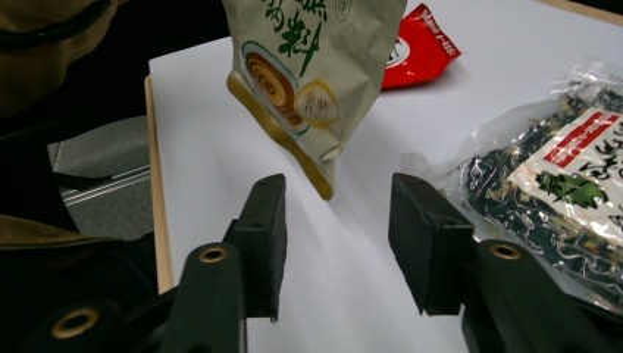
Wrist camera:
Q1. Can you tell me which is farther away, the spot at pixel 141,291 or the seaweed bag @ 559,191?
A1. spot at pixel 141,291

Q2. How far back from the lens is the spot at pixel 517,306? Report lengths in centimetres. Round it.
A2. 5

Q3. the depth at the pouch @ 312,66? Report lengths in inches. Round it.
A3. 6

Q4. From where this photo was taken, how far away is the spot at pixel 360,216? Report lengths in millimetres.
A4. 219

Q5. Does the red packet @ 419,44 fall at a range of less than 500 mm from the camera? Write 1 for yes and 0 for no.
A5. 1

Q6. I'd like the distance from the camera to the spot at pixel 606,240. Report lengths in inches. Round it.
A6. 7

